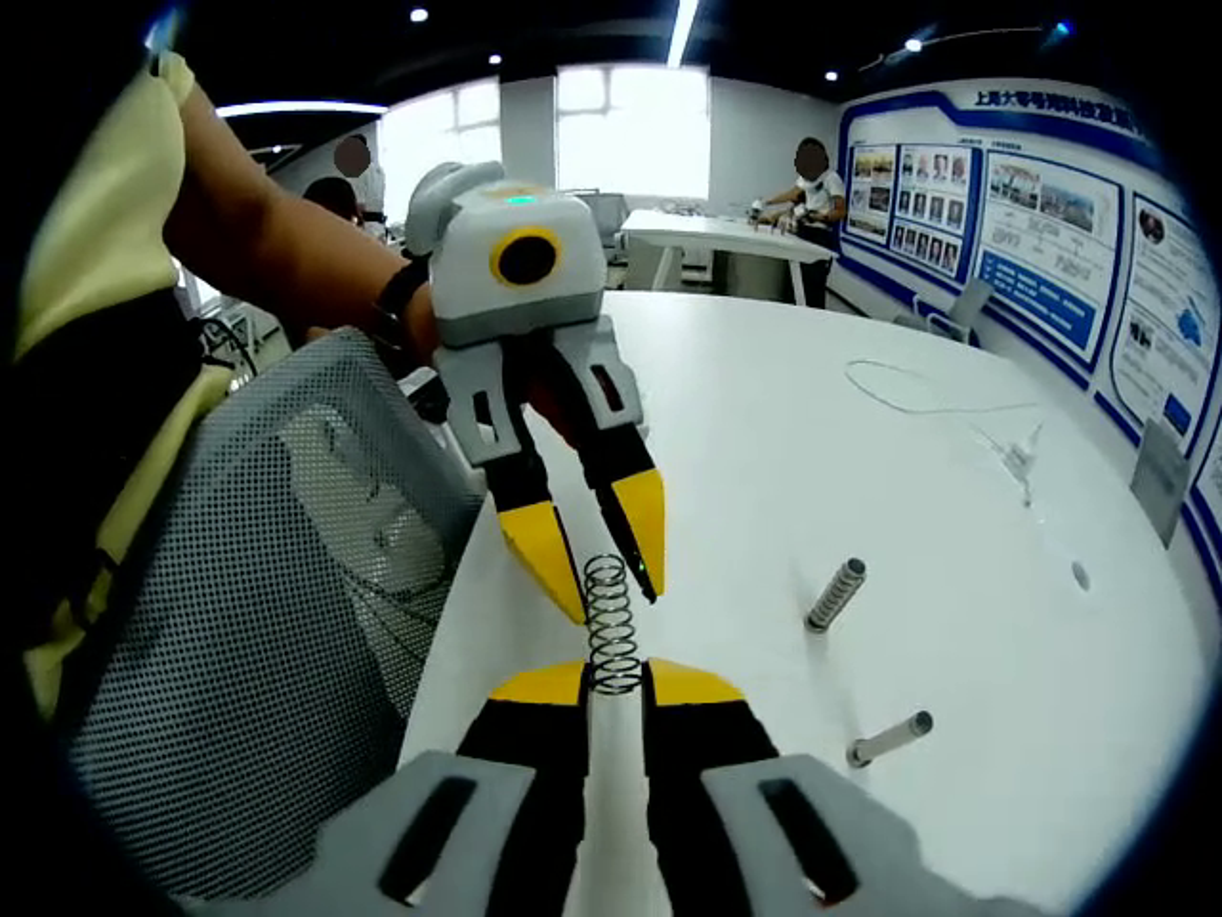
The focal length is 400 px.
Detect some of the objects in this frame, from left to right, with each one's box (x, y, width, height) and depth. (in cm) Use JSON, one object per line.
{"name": "gray mesh chair", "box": [575, 191, 53, 73], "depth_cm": 279.7}
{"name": "white table", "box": [621, 210, 215, 96], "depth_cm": 181.7}
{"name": "blue white wall poster", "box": [844, 145, 51, 100], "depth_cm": 279.9}
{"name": "metal bolt", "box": [846, 711, 88, 57], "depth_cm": 13.6}

